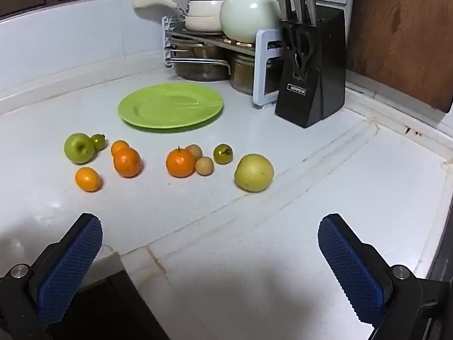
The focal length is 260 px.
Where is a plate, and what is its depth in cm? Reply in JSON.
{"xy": [170, 106], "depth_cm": 56.3}
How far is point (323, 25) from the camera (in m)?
0.388
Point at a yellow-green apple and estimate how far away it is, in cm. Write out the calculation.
Location: (254, 172)
Endpoints: (247, 191), (262, 155)
Apparent size = sqrt((262 - 247)^2 + (191 - 155)^2) = 39 px
True size: about 5.0 cm
Depth = focal length * true size / apparent size = 260 * 5.0 / 39 = 33.3 cm
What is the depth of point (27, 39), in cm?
54.5
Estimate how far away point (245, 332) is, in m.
0.184
